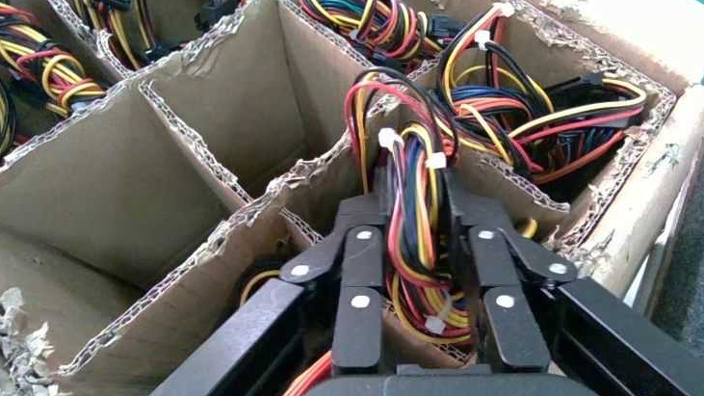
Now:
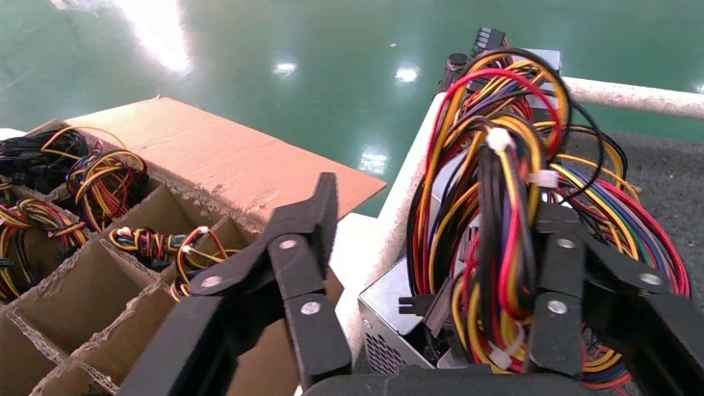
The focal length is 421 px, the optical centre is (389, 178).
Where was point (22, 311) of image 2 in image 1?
[160, 89]
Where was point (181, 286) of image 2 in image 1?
[443, 111]
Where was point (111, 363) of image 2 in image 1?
[313, 215]
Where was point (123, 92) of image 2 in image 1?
out of view
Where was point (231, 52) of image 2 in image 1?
out of view
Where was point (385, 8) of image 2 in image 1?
out of view
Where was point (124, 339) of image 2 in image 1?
[338, 180]
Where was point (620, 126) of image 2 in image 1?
out of view
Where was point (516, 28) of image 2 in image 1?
out of view
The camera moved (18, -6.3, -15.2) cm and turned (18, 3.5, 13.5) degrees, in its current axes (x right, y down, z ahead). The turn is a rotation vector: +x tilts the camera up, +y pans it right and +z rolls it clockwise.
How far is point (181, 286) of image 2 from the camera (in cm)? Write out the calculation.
In image 1: (443, 111)
Lens distortion: small
With the camera's turn undone = (443, 111) rotated by (-18, -3.5, -13.5) degrees = (415, 235)
Shift in x = 415 - 181 = 234 px
Pixels from centre = 415 - 389 = 26 px
Depth = (focal length · move right - pixels from centre · move ahead) / shift = (421 · 18 - 26 · (-15.2)) / 234 = (7578 - (-395.2)) / 234 = 7973.2 / 234 = 34.1 cm
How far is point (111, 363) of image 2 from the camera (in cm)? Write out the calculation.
In image 1: (313, 215)
Lens distortion: small
With the camera's turn undone = (313, 215) rotated by (-18, -3.5, -13.5) degrees = (307, 380)
Shift in x = 307 - 111 = 196 px
Pixels from centre = 307 - 389 = -82 px
Depth = (focal length · move right - pixels from centre · move ahead) / shift = (421 · 18 - (-82) · (-15.2)) / 196 = (7578 - 1246.4) / 196 = 6331.6 / 196 = 32.3 cm
